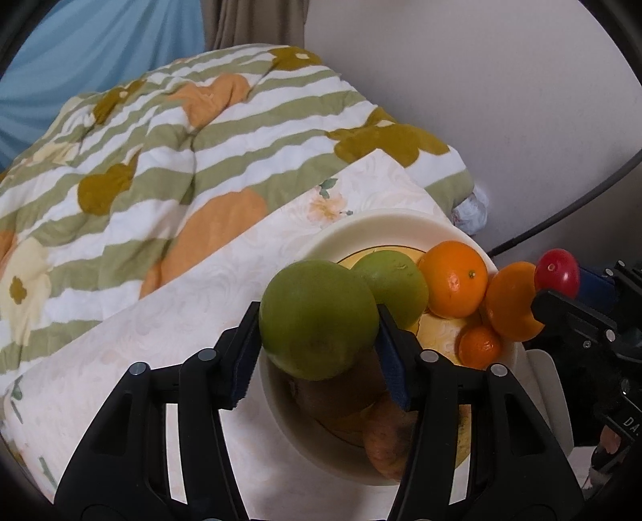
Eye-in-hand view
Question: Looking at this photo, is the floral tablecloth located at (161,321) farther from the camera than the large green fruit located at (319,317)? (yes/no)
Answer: Yes.

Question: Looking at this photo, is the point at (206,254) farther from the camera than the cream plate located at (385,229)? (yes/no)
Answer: Yes.

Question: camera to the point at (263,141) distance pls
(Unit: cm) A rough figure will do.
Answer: 49 centimetres.

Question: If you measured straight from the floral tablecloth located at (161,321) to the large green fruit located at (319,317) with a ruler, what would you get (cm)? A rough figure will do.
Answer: 15 centimetres.

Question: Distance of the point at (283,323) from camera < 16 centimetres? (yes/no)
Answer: Yes.

